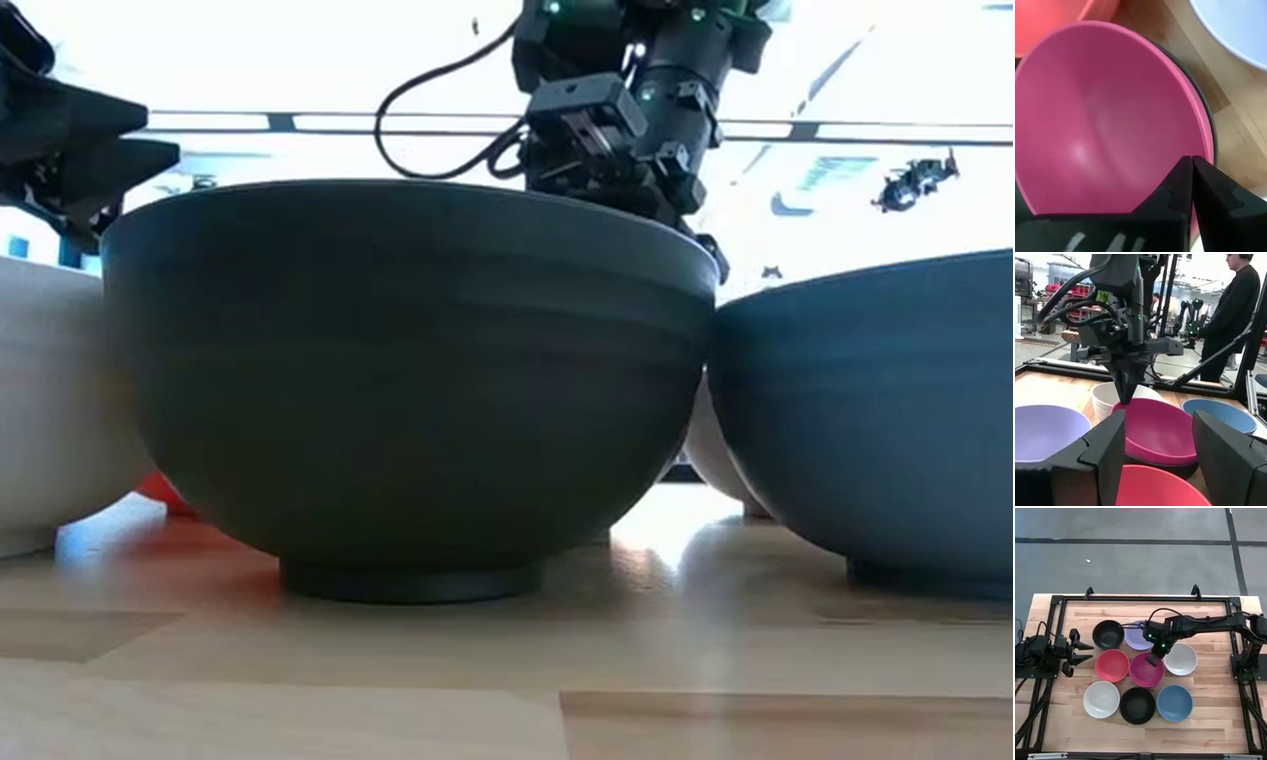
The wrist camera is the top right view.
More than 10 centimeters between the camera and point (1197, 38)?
Yep.
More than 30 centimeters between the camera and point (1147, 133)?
Nope.
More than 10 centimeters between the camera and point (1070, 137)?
Yep.
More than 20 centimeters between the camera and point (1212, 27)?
Nope.
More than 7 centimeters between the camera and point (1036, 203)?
Yep.
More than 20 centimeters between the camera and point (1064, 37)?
Nope.
